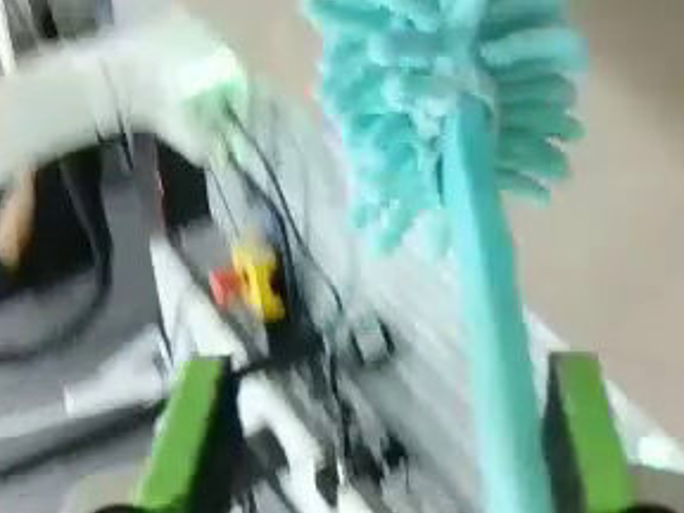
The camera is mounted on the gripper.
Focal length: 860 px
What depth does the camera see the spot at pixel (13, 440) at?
Close to 3469 millimetres.
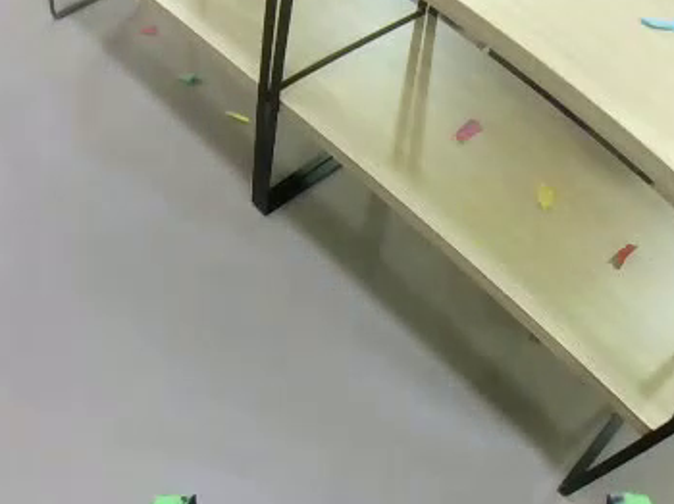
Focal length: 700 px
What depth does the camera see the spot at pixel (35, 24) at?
Close to 805 millimetres.
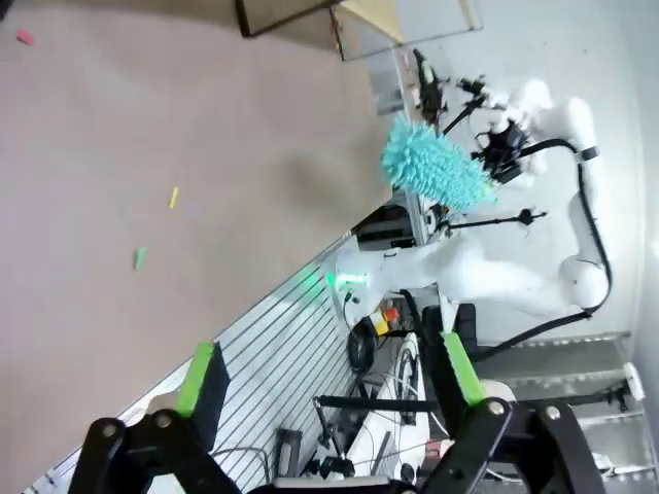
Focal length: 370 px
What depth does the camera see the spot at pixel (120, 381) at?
Close to 316 millimetres.
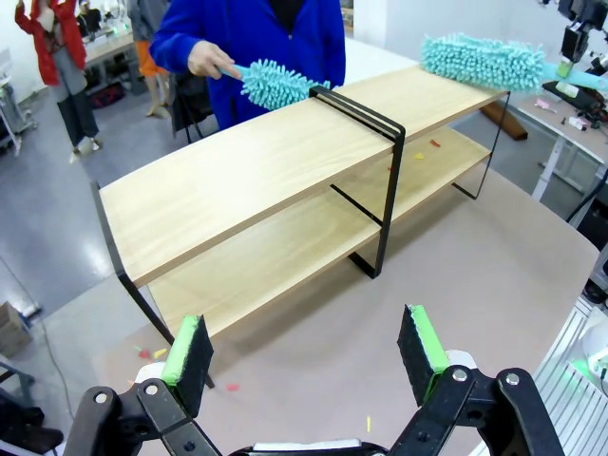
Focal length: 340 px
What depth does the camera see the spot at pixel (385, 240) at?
Close to 633 millimetres.
